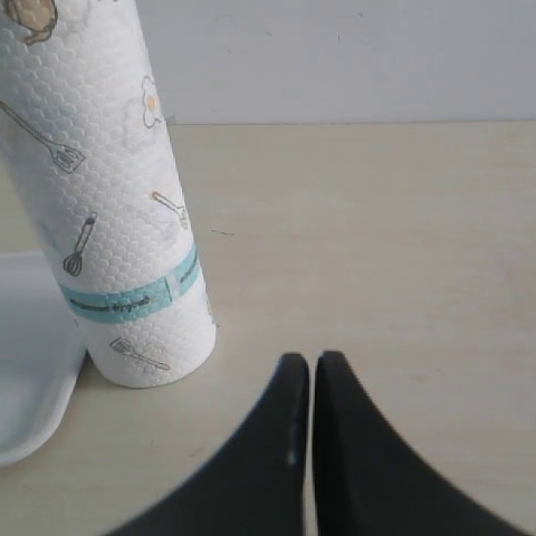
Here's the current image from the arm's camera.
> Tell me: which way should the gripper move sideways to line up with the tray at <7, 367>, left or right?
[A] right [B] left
[B]
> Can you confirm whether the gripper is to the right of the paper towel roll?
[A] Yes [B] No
[A]
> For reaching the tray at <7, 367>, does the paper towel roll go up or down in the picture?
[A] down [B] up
[A]
